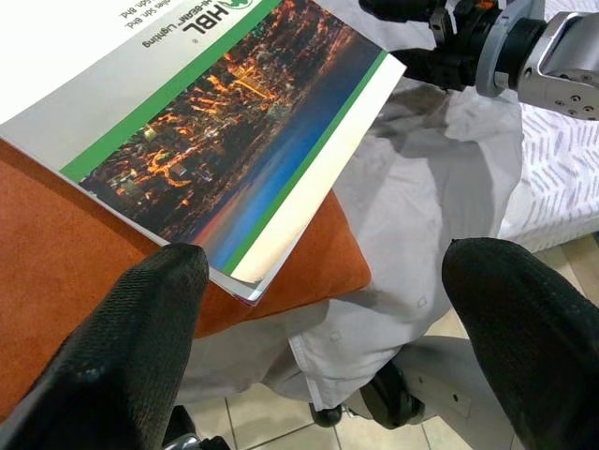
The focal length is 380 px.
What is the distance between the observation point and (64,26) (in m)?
0.19

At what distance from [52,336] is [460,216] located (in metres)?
0.30

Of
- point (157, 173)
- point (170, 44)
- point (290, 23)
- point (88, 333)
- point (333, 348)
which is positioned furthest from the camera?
point (333, 348)

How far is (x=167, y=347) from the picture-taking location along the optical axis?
7.3cm

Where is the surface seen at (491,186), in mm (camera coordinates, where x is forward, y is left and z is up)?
(349, -176, 36)

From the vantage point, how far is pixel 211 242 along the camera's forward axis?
17.2 cm

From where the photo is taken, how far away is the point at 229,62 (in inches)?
8.53

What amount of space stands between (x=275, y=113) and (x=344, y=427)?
28.66 inches

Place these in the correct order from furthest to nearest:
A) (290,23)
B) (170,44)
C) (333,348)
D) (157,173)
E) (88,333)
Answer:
(333,348) → (290,23) → (170,44) → (157,173) → (88,333)

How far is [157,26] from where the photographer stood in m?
0.21

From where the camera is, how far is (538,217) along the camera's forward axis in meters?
0.47

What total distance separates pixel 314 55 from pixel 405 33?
245 mm

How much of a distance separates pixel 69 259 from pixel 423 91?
0.34m

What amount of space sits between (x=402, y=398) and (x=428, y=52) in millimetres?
346

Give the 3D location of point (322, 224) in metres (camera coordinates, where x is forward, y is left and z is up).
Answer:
(0.232, -0.012, 0.000)

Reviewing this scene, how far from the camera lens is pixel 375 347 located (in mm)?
334

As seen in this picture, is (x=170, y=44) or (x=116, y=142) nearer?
(x=116, y=142)

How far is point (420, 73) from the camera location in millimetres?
304

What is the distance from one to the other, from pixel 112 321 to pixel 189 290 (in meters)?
0.03

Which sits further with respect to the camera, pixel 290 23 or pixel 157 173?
pixel 290 23

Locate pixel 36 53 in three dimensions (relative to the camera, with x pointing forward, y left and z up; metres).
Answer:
(0.182, 0.129, 0.083)

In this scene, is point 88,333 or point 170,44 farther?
point 170,44

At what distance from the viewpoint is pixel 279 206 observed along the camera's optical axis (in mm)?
191
